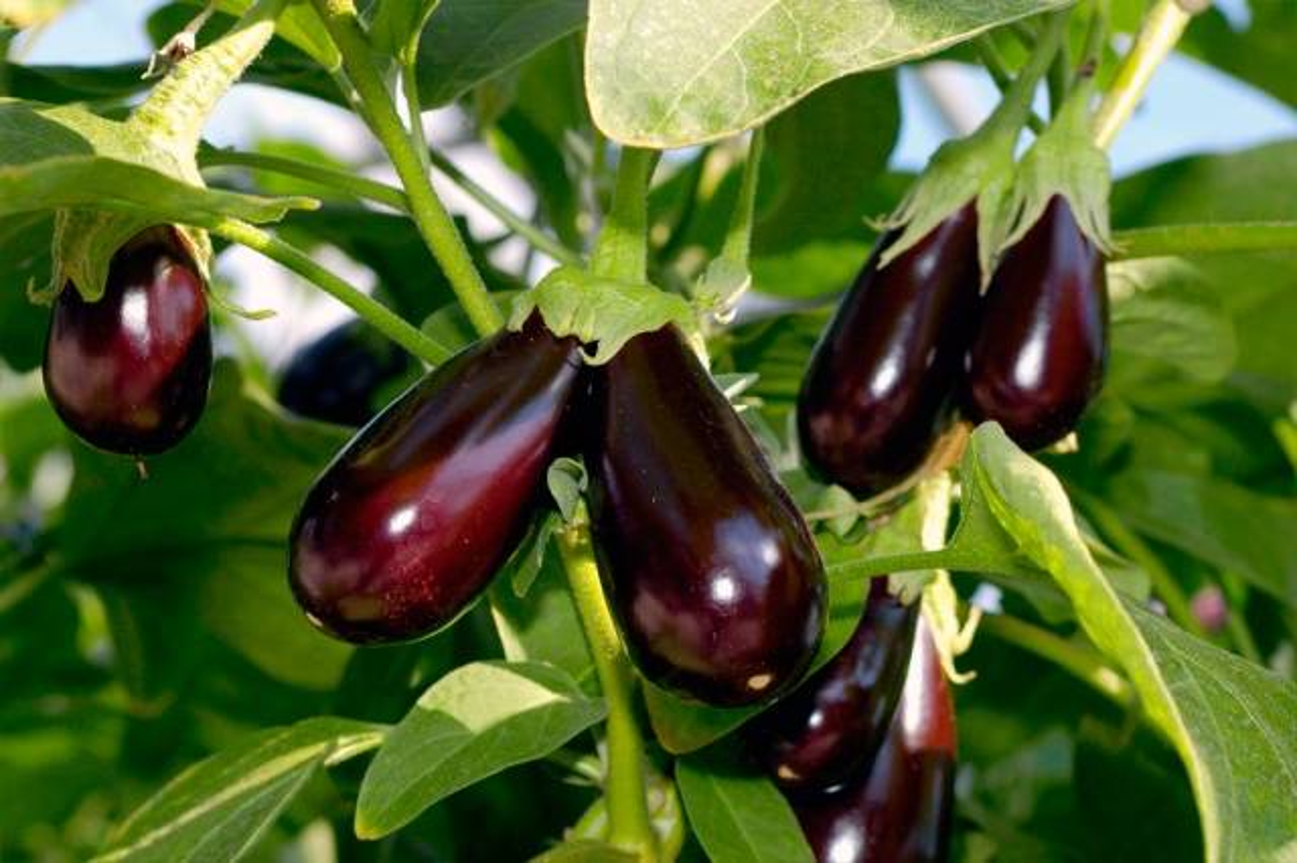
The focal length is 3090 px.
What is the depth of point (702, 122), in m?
0.99
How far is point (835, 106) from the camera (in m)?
1.50
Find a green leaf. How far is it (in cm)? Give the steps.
Position in the image: (469, 738)
Opposite edges: (357, 803), (574, 681)
Size in pixels = √((574 - 357)² + (803 - 681)²) = 249 px
True size ≈ 9.0 cm
Distance = focal length × true size / size in pixels = 3090 × 9.0 / 249 = 111.7 cm
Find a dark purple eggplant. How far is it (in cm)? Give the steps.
Position in the image: (696, 533)
Opposite edges: (627, 343), (756, 699)
Size in pixels = √((756 - 627)² + (699 - 343)²) = 379 px
True size ≈ 12.6 cm
Distance = focal length × true size / size in pixels = 3090 × 12.6 / 379 = 102.7 cm
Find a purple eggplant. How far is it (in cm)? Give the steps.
Position in the image: (432, 491)
Opposite edges: (323, 629), (558, 341)
Size in pixels = √((558 - 323)² + (629 - 341)²) = 372 px
True size ≈ 12.6 cm
Distance = focal length × true size / size in pixels = 3090 × 12.6 / 372 = 104.7 cm
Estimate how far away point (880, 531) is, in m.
1.27
